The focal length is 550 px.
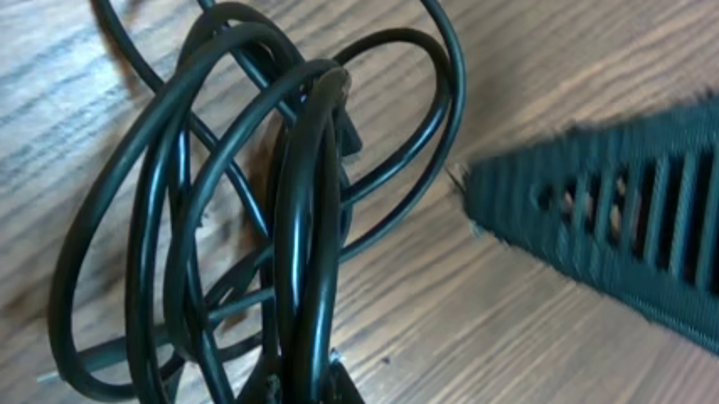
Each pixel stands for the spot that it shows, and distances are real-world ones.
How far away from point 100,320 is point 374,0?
165mm

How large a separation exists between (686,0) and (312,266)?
0.364m

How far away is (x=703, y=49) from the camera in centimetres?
36.1

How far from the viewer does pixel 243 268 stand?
0.616ft

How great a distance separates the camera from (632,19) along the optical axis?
0.324 meters

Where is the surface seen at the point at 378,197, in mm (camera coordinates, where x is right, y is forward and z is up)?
(7, 229, 2)

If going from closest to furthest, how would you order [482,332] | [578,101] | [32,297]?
[32,297]
[482,332]
[578,101]

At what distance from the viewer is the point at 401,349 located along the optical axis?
0.234 m

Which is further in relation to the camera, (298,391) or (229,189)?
(229,189)

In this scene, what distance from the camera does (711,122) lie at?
0.119 m

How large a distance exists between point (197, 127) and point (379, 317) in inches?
4.25

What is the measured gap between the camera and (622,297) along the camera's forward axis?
0.126 m

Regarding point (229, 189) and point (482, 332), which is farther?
point (482, 332)

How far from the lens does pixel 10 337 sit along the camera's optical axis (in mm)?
158

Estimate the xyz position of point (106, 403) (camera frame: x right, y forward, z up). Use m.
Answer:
(-0.082, 0.171, -0.065)

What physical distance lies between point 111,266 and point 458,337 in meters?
0.152

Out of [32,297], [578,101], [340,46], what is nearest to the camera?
[32,297]

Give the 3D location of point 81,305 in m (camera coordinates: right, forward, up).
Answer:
(-0.090, 0.169, -0.033)

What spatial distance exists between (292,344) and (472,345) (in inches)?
7.33

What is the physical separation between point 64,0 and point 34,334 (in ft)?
0.352

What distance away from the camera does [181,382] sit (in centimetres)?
18.4

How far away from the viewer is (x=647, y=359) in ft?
1.053

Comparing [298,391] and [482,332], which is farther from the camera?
[482,332]
